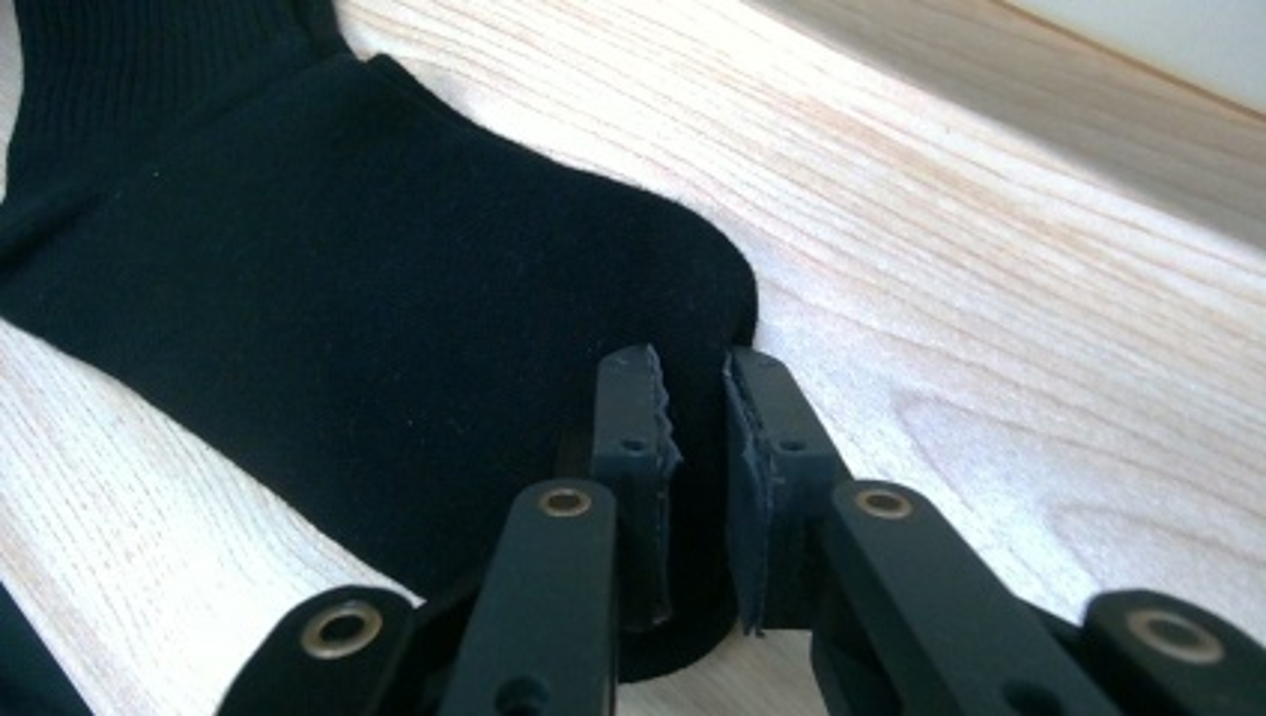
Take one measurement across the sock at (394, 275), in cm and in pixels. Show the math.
True span ≈ 8.0 cm
Opposite edges: (272, 487), (480, 128)
Span in the image = √((480 - 272)² + (487 - 128)²) = 415 px
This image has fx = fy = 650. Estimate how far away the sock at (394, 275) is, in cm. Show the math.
Distance = focal length · true span / span in the image = 650 · 8.0 / 415 = 12.5 cm
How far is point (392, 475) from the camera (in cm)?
10.9
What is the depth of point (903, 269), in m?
0.119
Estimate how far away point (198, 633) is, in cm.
12.0
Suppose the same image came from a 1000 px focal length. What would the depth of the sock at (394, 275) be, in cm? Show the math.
Distance = focal length · true span / span in the image = 1000 · 8.0 / 415 = 19.3 cm
